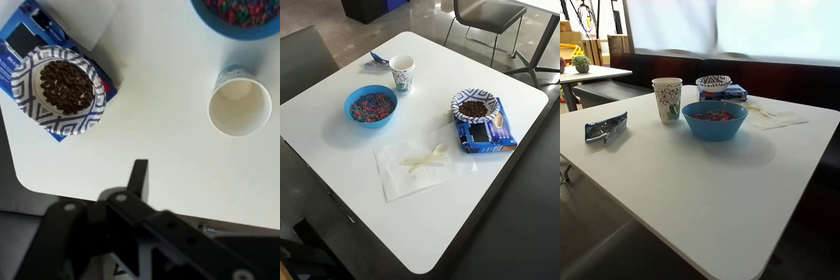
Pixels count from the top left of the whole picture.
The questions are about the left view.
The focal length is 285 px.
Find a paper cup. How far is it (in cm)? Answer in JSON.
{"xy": [240, 114], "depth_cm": 46.4}
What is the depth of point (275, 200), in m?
0.623
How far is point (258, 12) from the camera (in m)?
0.409
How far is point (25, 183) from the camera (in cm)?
69.3
